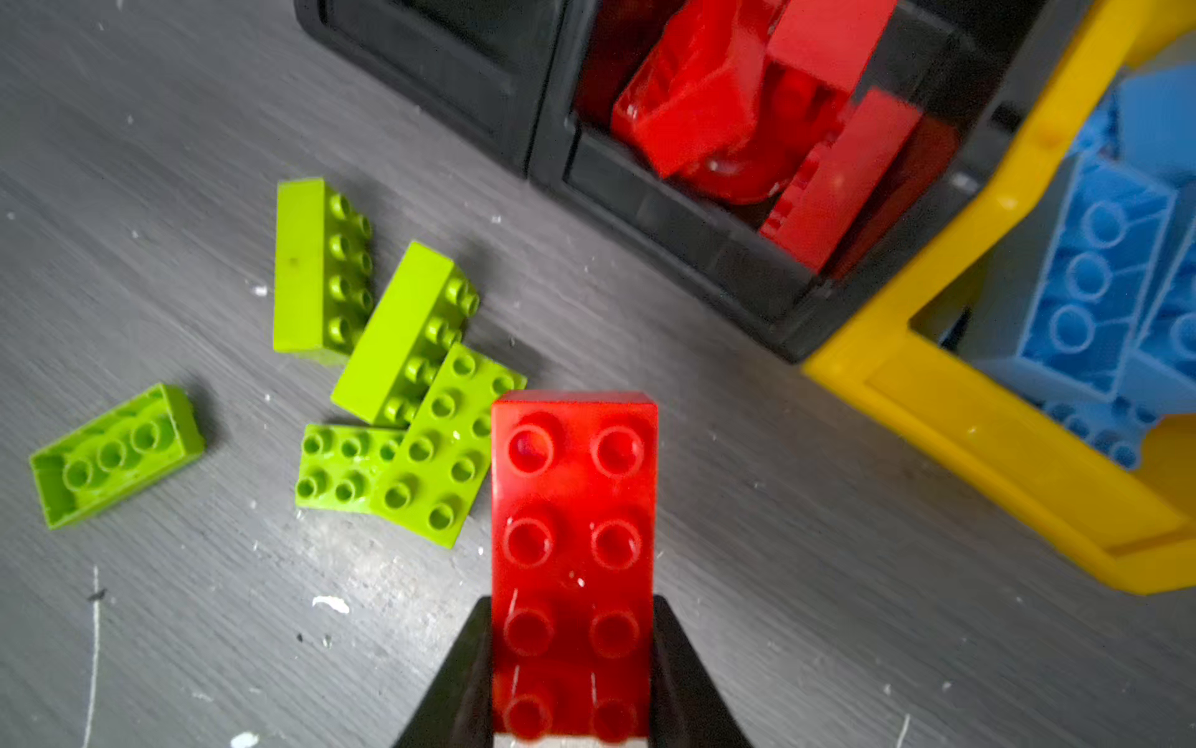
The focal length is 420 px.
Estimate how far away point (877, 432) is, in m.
0.170
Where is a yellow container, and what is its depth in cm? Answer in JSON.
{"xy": [965, 403], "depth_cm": 12.9}
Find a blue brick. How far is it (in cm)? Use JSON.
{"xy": [1056, 313], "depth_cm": 12.4}
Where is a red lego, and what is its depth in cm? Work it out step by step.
Pixel: (575, 442)
Edge pixels: (493, 564), (652, 568)
Apparent span = √((652 - 493)² + (568 - 564)²) = 159 px
True span ≈ 3.0 cm
Depth = focal length · true span / apparent span = 420 · 3.0 / 159 = 7.9 cm
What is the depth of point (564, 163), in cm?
14.9
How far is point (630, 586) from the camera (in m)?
0.078
